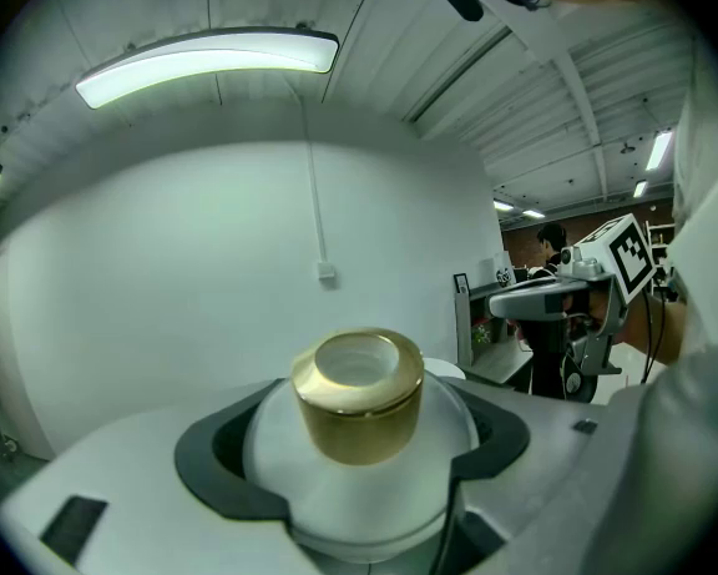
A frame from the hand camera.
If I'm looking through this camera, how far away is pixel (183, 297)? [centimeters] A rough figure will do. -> 76 cm
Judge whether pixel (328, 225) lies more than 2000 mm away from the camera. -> no
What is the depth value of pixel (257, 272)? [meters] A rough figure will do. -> 0.91 m
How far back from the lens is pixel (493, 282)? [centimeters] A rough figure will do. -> 167 cm
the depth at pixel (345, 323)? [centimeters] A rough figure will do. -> 109 cm
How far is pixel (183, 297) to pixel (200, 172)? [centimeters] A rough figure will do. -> 70 cm
